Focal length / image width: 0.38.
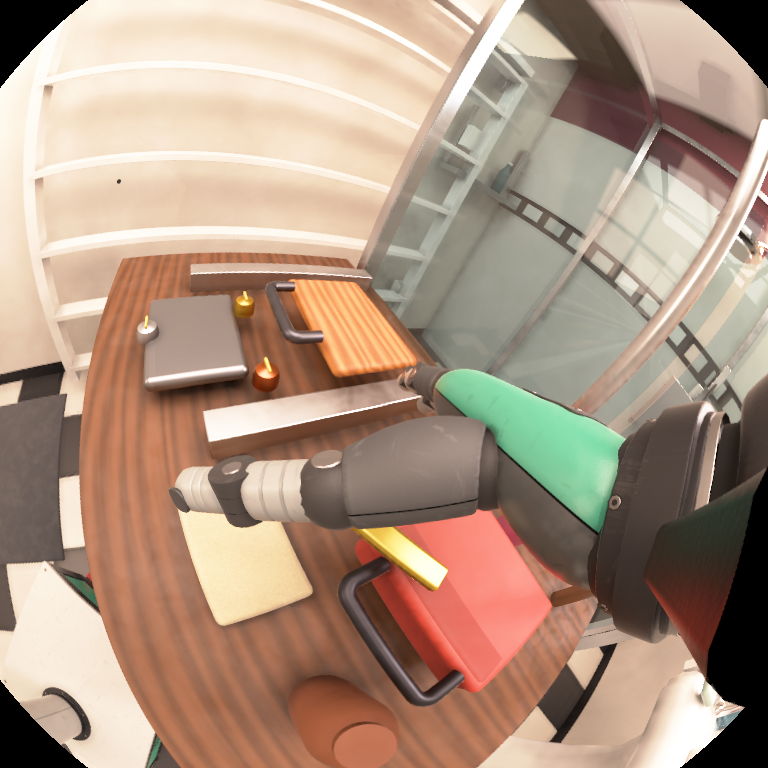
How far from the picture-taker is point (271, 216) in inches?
40.41

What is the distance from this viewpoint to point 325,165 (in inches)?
37.59

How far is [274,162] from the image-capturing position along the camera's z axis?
71.3cm

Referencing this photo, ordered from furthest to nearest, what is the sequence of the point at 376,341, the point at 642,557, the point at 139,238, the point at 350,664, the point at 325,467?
the point at 139,238 → the point at 376,341 → the point at 350,664 → the point at 325,467 → the point at 642,557

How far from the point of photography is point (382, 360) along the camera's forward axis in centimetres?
39.3

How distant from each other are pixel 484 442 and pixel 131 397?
392 mm

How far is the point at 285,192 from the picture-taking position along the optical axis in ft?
3.188

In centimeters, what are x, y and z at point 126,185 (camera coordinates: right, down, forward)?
(-91.3, -70.4, 56.9)

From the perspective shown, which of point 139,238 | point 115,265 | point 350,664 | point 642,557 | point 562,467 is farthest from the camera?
point 115,265

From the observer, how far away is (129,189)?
588 mm

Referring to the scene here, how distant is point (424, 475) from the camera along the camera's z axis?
86mm

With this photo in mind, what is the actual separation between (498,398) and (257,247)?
51.76 inches

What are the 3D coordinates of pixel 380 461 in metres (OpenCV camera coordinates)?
(-0.001, 0.025, 0.091)

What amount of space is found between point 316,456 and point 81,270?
1.393 meters

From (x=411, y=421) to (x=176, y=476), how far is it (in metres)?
0.282

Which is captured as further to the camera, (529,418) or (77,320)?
(77,320)

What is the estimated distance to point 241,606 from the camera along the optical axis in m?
0.181

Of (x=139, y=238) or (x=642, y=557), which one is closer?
(x=642, y=557)

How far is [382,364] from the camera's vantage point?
390 mm

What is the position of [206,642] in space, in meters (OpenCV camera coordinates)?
(-0.156, 0.227, 0.150)

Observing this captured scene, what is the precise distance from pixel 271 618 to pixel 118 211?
50.68 inches

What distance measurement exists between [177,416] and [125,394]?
3.38 inches

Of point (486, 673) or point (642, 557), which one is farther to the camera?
point (486, 673)
